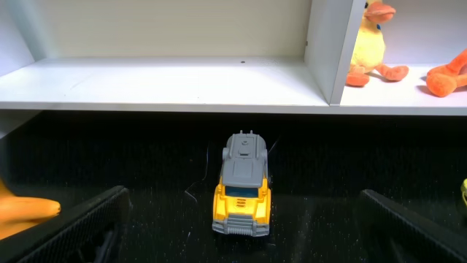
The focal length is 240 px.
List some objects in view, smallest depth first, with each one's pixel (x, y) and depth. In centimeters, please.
orange toy: [17, 214], 19.5 cm
yellow toy truck: [241, 205], 23.0 cm
orange toy: [442, 80], 28.5 cm
white shelf: [411, 94], 29.7 cm
yellow duck plush toy: [368, 52], 32.0 cm
white shelf: [232, 84], 34.7 cm

